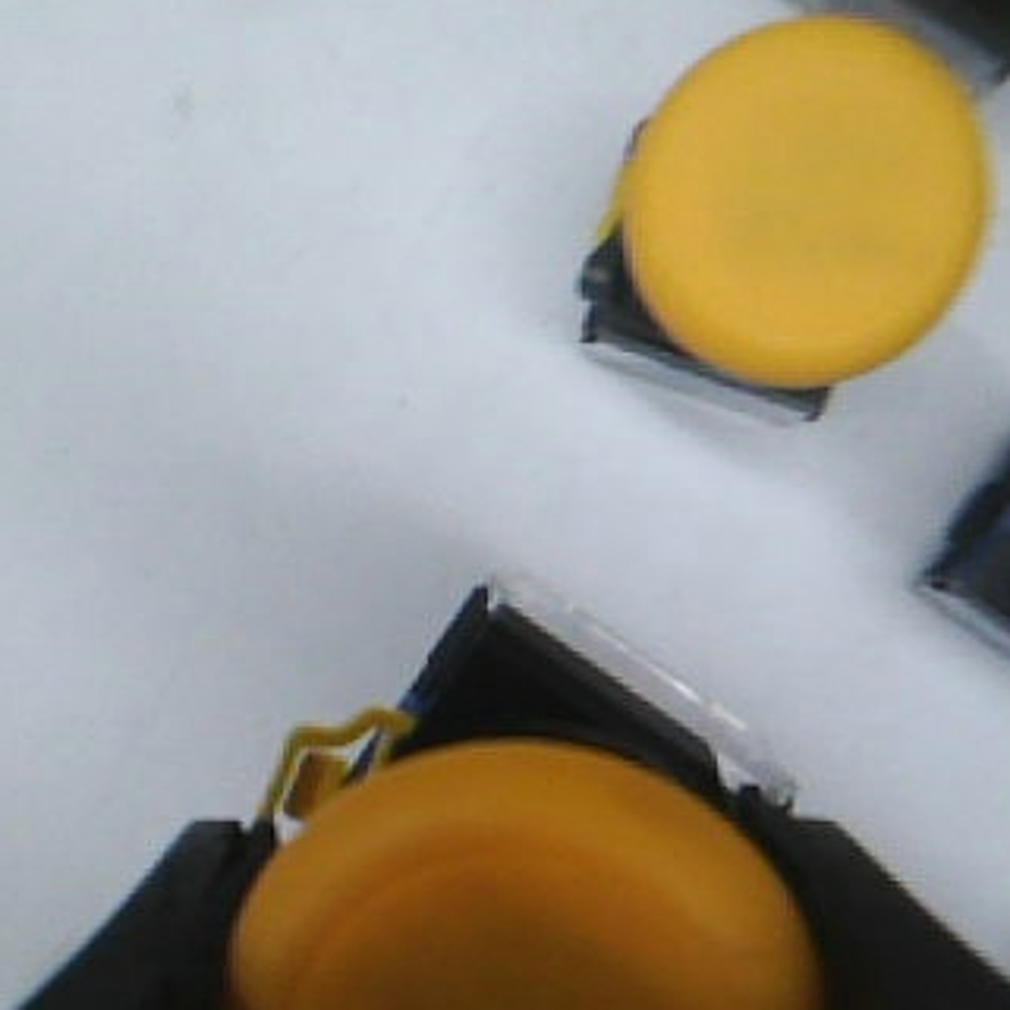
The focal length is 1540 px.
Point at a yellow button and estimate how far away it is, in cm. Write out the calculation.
Position in the image: (807, 174)
Edge pixels: (631, 260), (983, 143)
Size in the image = √((983 - 631)² + (260 - 143)²) = 371 px
True size ≈ 3.8 cm
Distance = focal length · true size / size in the image = 1540 · 3.8 / 371 = 15.8 cm
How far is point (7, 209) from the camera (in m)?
0.236
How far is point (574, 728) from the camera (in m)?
0.152
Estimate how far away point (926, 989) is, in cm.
9.4
